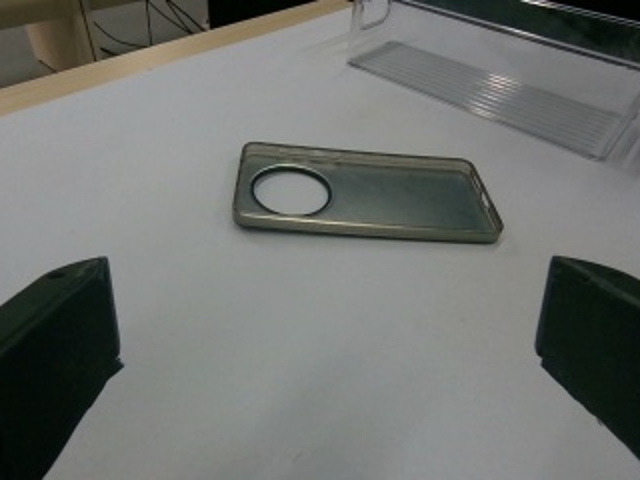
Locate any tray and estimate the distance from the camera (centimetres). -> x=517, y=69, 38.3 centimeters
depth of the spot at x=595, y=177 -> 34.2 centimeters
